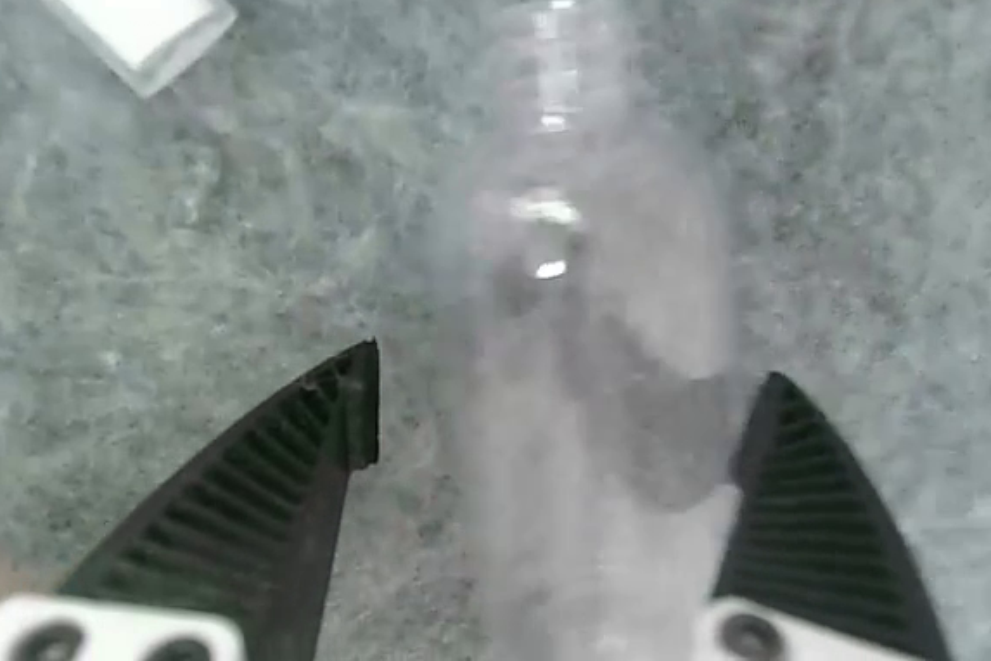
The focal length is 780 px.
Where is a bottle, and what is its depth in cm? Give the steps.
Location: (594, 417)
Endpoints: (469, 332), (730, 327)
Apparent span = √((730 - 469)² + (332 - 327)²) = 261 px
Actual span ≈ 5.0 cm
Depth = focal length · actual span / apparent span = 780 · 5.0 / 261 = 14.9 cm
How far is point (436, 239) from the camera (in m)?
0.133
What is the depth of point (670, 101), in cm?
13.3
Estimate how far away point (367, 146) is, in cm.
12.6
